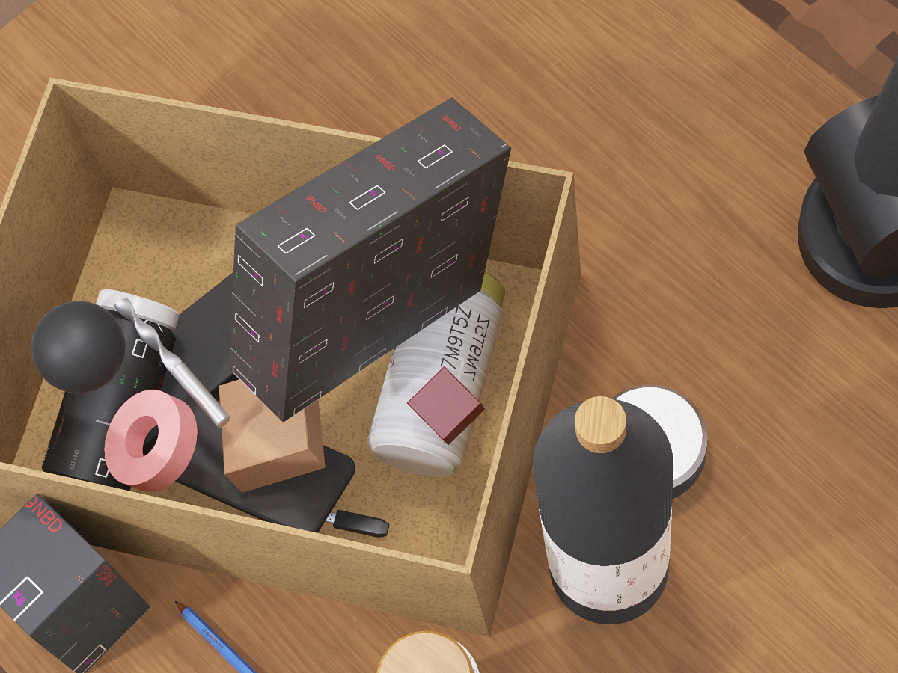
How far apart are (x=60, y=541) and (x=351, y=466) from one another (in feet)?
0.717

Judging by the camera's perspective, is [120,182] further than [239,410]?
Yes

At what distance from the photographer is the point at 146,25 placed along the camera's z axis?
159.8cm

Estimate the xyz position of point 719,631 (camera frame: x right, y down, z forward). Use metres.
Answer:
(0.196, 0.214, 1.345)

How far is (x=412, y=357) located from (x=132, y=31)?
433 millimetres

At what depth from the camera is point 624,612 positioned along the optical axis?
1327 millimetres

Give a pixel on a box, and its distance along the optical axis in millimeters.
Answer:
(63, 588), 1272 millimeters

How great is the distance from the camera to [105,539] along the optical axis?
1.386m

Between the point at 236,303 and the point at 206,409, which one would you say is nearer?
the point at 236,303

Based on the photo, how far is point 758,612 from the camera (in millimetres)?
1348

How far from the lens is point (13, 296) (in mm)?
1387

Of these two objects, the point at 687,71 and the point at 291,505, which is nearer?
the point at 291,505

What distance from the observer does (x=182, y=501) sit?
1421mm

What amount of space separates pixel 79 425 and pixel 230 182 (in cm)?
23.6

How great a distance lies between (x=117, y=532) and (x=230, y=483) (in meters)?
0.090

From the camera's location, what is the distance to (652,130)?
1511mm

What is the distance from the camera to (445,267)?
4.315ft

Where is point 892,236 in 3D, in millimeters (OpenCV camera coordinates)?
(316, -71, 1323)
